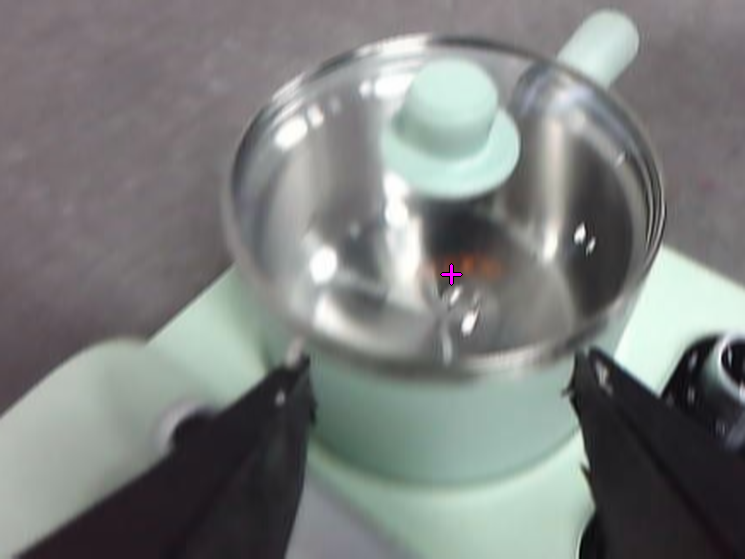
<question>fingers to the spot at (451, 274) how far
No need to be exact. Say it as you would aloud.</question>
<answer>One hundred eighty-one millimetres.</answer>
